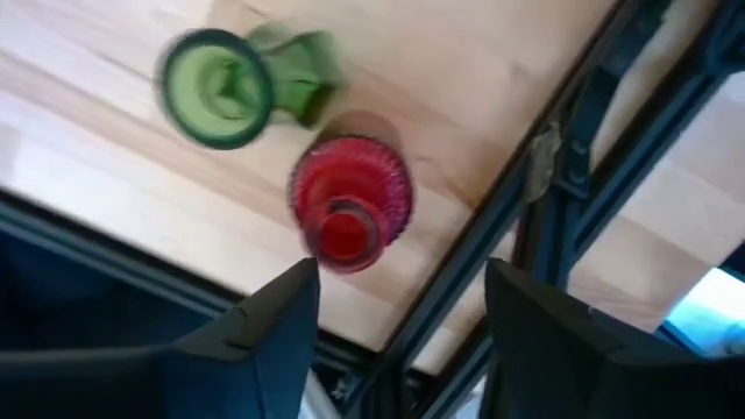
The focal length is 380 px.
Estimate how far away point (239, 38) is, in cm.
11.5
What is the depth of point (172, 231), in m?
0.283
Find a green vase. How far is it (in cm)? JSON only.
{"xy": [234, 79], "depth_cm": 12.3}
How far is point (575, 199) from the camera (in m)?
0.192
